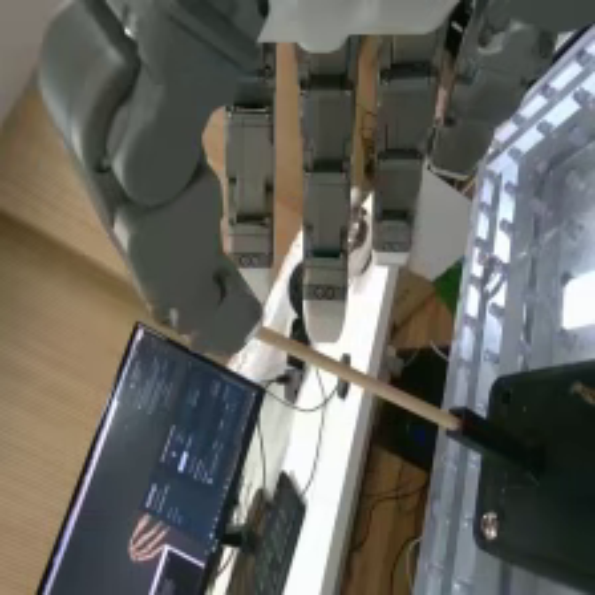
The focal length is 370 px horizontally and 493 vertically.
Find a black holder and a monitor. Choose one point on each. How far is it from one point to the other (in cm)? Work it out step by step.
Black holder: at (535, 495), depth ~ 16.4 cm
Monitor: at (152, 506), depth ~ 79.4 cm
Difference across the image ~ 51.5 cm
Depth difference = 79.4 - 16.4 = 63.0 cm
Straight-line distance = sqrt(difference across the image**2 + depth difference**2) = sqrt(51.5**2 + 63.0**2) = 81.4 cm
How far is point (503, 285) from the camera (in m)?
0.25
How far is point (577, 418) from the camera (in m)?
0.16
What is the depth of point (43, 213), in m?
2.25
